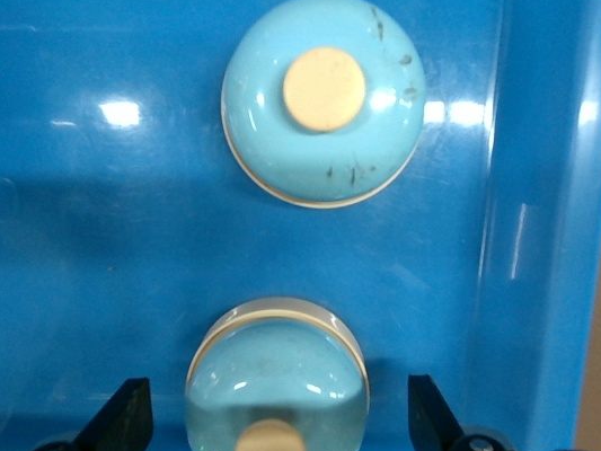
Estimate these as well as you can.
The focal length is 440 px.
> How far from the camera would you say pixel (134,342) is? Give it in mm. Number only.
164
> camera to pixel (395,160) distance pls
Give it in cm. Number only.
12.0
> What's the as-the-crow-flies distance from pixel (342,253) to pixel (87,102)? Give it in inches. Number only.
4.1
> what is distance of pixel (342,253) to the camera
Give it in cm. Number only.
15.8
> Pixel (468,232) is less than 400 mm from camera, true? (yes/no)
yes
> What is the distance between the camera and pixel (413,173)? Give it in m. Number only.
0.153
